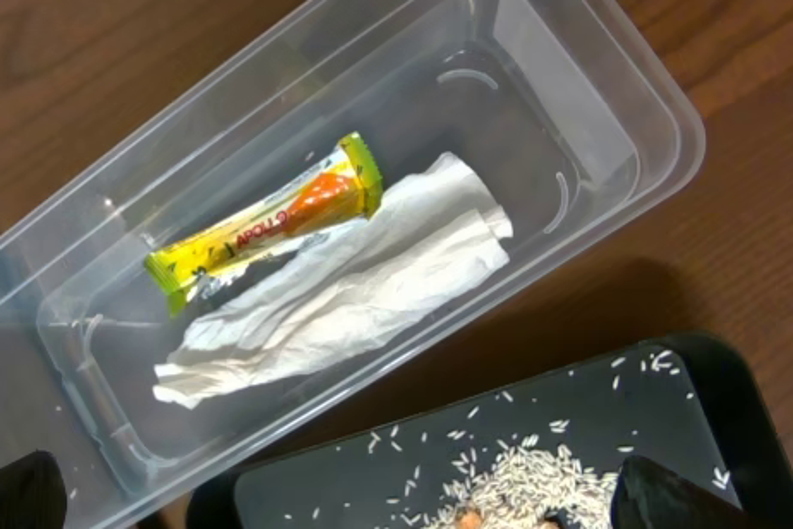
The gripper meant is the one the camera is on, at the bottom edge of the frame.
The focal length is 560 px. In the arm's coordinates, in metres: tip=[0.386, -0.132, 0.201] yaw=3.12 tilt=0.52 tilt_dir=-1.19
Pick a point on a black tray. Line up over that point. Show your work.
Black tray: pixel (689, 416)
Spot straight below the gripper: (419, 381)
Error right in the image ~ 0.130 m
Error up in the image ~ -0.014 m
Image right, in the arm's axes = (cos(yaw), sin(yaw)) = (cos(3.12), sin(3.12)) = (-1.000, 0.022)
Image up, in the arm's axes = (-sin(yaw), cos(yaw)) = (-0.022, -1.000)
Move = error right * image right + error up * image up = 0.130 * (-1.000, 0.022) + (-0.014) * (-0.022, -1.000) = (-0.130, 0.017) m
New position = tip + move = (0.386, -0.132) + (-0.130, 0.017) = (0.256, -0.115) m
Length of the move = sqrt((-0.130)**2 + 0.017**2) = 0.131 m
Lined up already (within 0.02 m)? 0.131 >= 0.02, so no
